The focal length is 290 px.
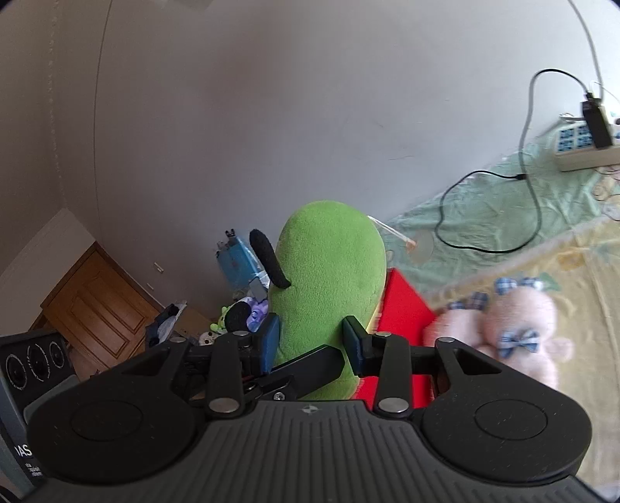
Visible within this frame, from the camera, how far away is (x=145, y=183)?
113.7cm

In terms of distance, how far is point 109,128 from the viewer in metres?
0.970

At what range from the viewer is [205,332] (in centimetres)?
122.5

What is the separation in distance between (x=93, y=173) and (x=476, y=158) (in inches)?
72.83

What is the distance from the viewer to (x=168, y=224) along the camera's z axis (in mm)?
1288

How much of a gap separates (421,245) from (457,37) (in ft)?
1.396

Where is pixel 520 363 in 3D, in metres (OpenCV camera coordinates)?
(0.184, 0.099, 0.190)

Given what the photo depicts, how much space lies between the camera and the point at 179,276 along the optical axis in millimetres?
1666

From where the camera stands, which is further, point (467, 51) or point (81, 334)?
point (81, 334)

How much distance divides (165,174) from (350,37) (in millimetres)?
879

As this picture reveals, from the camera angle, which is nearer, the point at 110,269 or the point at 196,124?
the point at 196,124

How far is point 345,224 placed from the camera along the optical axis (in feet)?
0.482

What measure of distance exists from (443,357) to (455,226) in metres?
0.483

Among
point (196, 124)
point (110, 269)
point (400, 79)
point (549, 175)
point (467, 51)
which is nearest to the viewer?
point (549, 175)

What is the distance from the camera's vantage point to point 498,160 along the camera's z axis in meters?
0.499

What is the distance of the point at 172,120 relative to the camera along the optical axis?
0.815m

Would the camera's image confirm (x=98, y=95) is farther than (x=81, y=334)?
No

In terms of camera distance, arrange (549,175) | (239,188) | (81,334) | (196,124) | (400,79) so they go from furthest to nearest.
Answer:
(81,334)
(239,188)
(196,124)
(400,79)
(549,175)

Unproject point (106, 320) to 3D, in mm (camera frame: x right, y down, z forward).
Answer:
(-1857, 630, 2086)

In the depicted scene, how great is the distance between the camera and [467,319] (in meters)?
0.261

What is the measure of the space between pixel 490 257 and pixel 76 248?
9.890 feet

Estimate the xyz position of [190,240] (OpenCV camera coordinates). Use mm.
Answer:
(-575, -51, 1287)
